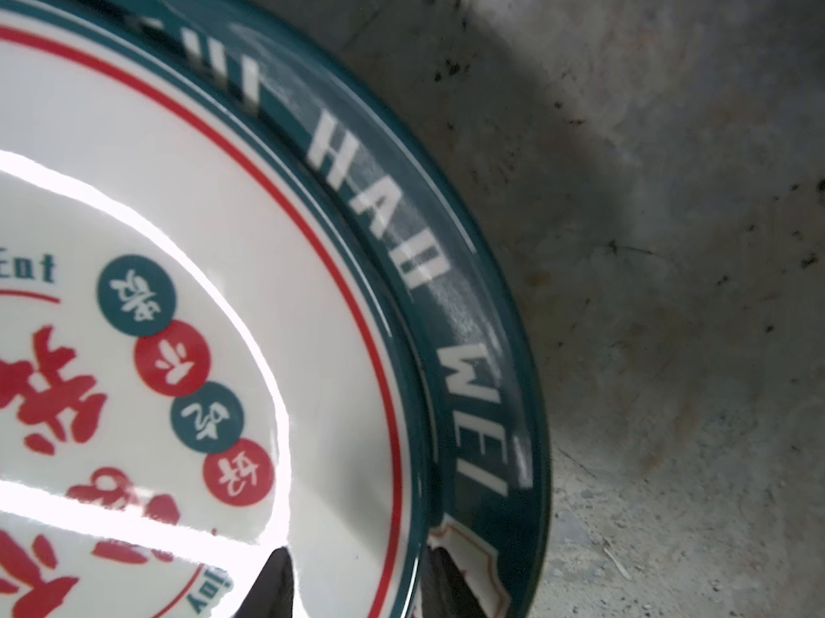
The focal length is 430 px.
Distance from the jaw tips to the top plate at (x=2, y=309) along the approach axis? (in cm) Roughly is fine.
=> About 3 cm.
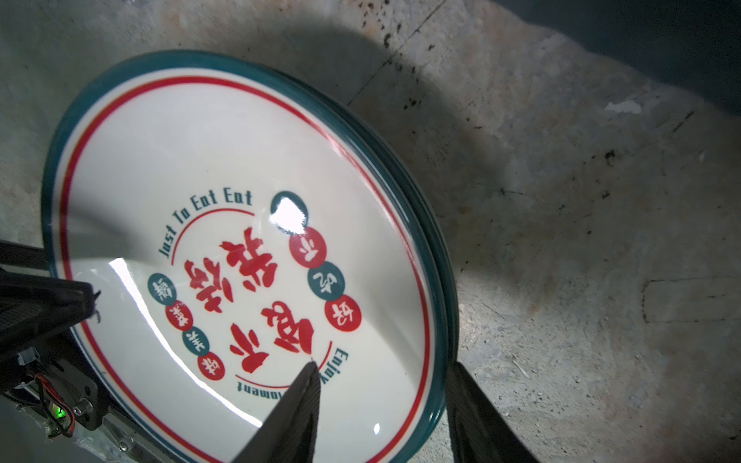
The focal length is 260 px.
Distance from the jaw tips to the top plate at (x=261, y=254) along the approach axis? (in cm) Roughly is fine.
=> About 4 cm.
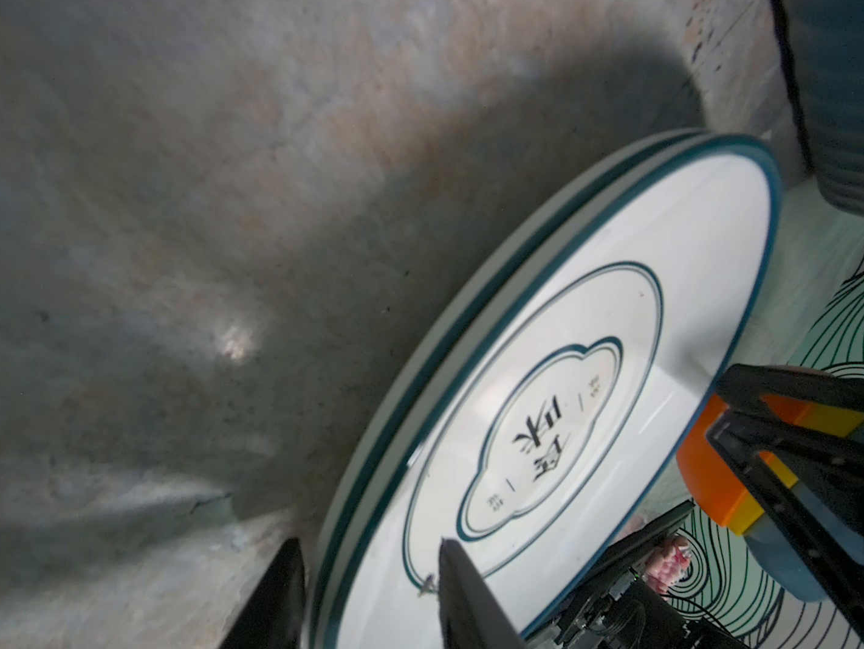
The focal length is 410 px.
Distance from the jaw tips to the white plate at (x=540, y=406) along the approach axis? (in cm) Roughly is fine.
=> About 5 cm.
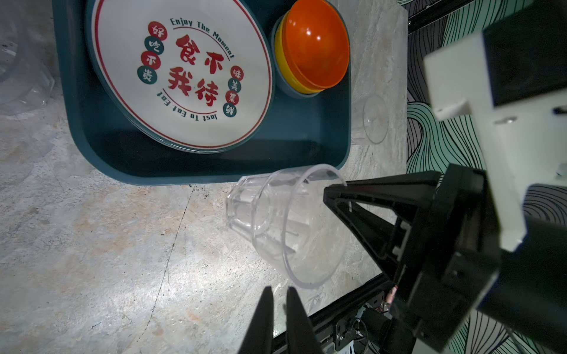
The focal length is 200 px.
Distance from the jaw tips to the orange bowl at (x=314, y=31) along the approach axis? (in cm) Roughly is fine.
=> About 30 cm.
